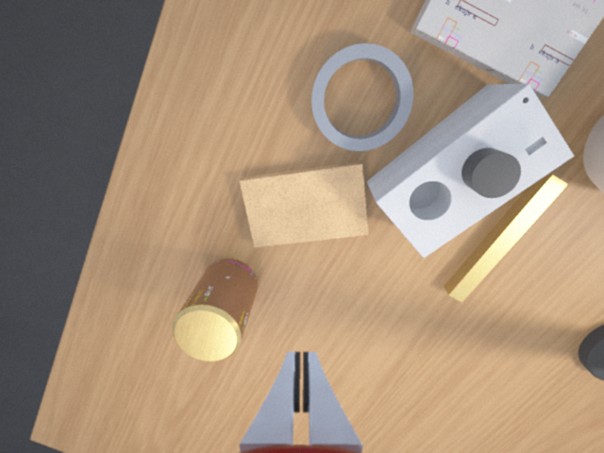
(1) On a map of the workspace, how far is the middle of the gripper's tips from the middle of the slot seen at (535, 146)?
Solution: Approximately 20.0 cm.
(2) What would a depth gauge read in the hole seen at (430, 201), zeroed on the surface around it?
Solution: Approximately 3.5 cm.
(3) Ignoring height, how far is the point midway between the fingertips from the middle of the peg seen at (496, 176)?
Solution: Approximately 15.7 cm.
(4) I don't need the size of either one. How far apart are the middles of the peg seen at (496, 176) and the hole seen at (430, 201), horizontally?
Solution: Approximately 5.3 cm.
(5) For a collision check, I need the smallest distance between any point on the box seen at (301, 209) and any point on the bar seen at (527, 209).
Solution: Approximately 12.9 cm.
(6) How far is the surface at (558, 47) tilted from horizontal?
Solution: Approximately 0 deg.
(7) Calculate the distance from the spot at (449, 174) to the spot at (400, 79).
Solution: Approximately 10.5 cm.
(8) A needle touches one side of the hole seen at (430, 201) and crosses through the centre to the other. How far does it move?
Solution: Approximately 3.9 cm.
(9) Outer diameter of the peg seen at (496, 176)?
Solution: Approximately 3.9 cm.
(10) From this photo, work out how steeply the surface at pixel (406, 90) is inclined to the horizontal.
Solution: Approximately 0 deg.
